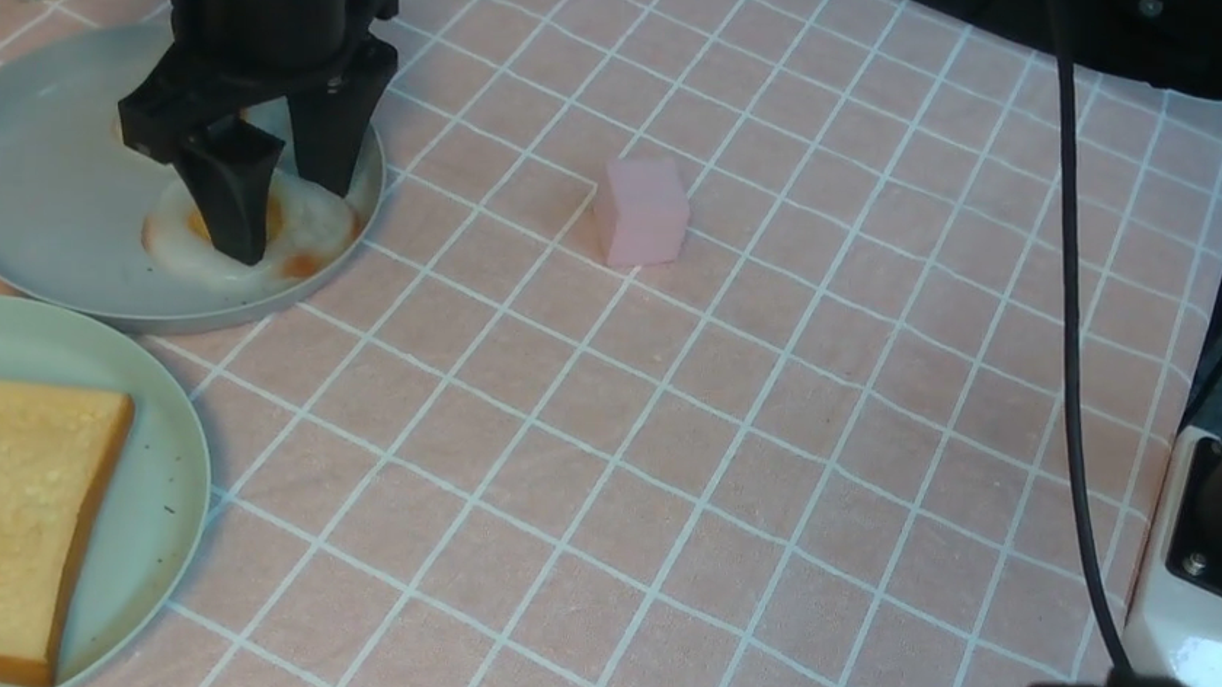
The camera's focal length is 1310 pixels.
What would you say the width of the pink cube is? Maybe 1.7 in.
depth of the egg 23.4 in.
